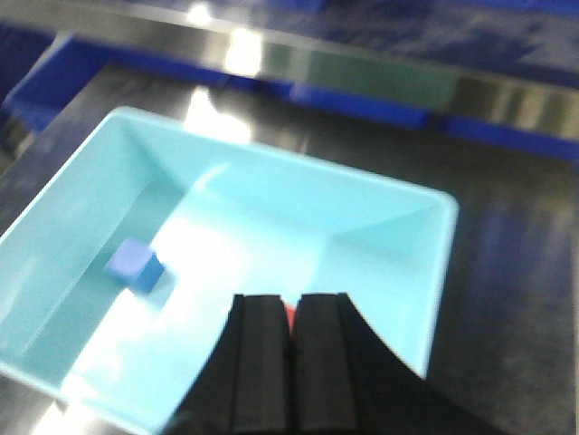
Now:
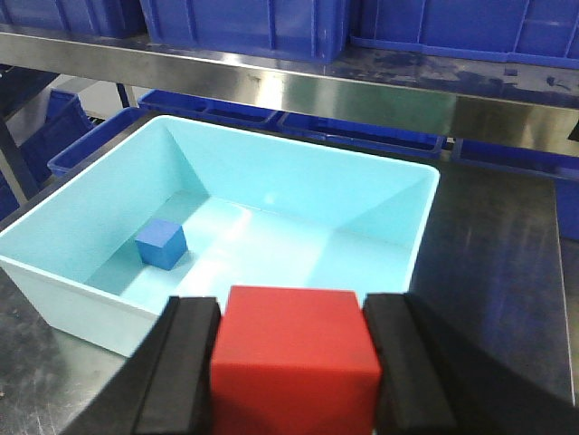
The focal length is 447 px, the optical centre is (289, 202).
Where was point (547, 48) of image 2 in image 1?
out of view
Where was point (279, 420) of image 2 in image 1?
out of view
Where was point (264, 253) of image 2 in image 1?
[251, 271]
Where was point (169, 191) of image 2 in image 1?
[140, 187]
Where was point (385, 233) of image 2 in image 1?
[385, 245]
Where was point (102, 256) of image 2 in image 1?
[70, 281]
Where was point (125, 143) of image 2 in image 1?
[78, 153]
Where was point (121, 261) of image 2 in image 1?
[93, 283]
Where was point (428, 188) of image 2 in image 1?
[438, 217]
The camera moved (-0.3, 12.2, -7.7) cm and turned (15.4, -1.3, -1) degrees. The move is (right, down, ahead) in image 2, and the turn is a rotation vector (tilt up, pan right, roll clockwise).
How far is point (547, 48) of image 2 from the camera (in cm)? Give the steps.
In image 1: out of view, so can't triangulate
Depth ≈ 62.8 cm
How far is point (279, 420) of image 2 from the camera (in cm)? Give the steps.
In image 1: out of view, so can't triangulate
Depth ≈ 9.4 cm
